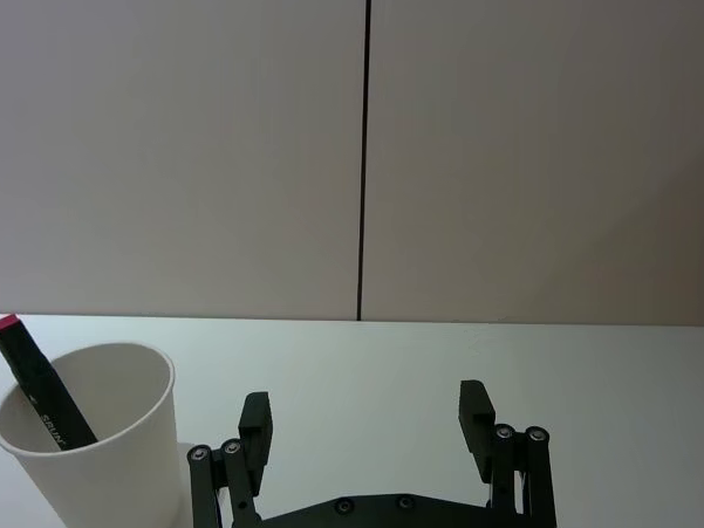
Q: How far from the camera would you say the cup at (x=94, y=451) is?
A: 23 cm
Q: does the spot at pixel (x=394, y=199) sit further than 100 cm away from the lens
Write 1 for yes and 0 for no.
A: 0
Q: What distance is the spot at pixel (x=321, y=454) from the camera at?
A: 36 cm
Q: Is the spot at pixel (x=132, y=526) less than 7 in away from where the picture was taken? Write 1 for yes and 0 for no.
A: 0
